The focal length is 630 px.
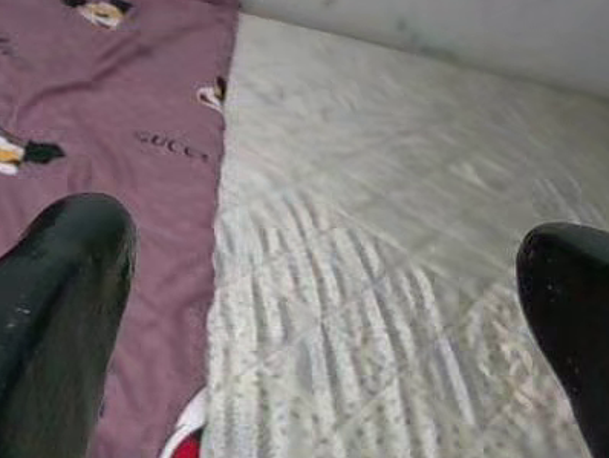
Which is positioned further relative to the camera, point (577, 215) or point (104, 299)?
point (577, 215)

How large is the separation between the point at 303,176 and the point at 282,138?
9.7 cm

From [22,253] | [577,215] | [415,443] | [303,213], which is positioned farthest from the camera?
[577,215]

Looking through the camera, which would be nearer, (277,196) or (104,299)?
(104,299)

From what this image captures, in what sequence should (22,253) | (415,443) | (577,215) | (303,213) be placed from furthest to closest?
(577,215), (303,213), (415,443), (22,253)

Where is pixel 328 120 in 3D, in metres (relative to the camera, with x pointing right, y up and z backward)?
(0.039, 0.180, -1.031)

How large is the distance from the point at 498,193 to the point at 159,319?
629 millimetres

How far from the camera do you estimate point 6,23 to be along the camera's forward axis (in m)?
0.91

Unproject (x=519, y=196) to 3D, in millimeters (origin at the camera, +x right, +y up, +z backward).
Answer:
(344, 52, -1008)

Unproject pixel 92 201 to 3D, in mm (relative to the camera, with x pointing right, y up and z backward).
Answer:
(-32, 4, -94)

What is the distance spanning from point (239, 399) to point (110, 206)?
18.73 inches

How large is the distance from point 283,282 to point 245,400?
167 mm

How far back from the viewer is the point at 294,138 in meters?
0.94

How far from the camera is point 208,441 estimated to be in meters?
0.50

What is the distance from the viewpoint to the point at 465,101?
1.28m

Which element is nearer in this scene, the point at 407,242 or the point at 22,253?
the point at 22,253

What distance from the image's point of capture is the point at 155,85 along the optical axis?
0.90 meters

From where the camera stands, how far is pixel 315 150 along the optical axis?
3.059 feet

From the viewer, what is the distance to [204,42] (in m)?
1.06

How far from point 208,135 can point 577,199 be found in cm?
63.6

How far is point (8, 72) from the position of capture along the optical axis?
2.678ft

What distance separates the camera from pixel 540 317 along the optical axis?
98 millimetres

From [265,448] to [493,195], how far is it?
61.7cm
